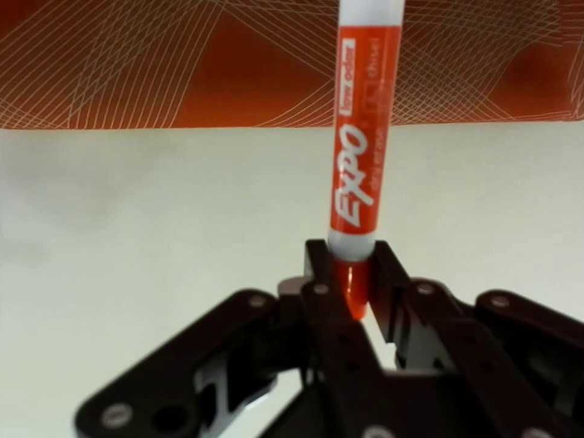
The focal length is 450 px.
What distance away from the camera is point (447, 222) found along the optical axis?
1104 mm

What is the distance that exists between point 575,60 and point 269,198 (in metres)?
0.667

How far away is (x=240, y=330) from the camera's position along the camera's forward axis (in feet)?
0.352

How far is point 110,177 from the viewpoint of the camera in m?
0.919

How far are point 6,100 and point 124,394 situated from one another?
875 mm

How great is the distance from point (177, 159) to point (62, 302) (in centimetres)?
39.0

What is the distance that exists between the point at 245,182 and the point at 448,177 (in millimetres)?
488

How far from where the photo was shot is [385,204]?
1069mm

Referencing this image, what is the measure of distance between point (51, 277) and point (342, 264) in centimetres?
92.7

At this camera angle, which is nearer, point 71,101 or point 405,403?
point 405,403

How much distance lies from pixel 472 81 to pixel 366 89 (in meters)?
0.901

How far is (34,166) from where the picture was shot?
884 millimetres

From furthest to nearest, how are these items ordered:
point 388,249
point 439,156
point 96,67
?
point 439,156 > point 96,67 > point 388,249

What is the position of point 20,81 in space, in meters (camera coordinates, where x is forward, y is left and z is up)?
(0.762, 0.478, 0.242)

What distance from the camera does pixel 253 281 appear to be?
1.003 meters

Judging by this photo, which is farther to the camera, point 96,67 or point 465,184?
point 465,184

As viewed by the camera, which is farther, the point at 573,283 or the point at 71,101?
the point at 573,283

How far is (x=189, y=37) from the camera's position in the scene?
803 millimetres

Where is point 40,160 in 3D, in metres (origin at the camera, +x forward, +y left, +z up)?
(0.886, 0.515, 0.119)

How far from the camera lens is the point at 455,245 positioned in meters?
1.113

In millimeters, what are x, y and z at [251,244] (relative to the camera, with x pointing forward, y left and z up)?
(995, 91, -57)

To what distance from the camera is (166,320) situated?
38.23 inches

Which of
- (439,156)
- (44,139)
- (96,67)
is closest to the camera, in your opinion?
(96,67)
